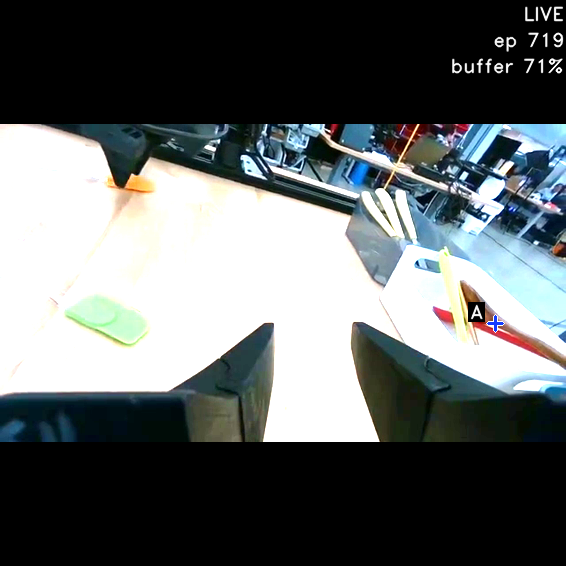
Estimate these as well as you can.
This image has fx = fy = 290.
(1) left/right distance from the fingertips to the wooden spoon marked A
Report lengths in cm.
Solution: Right 23.7 centimeters.
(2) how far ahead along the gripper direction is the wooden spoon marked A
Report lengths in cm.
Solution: 20.3 centimeters.
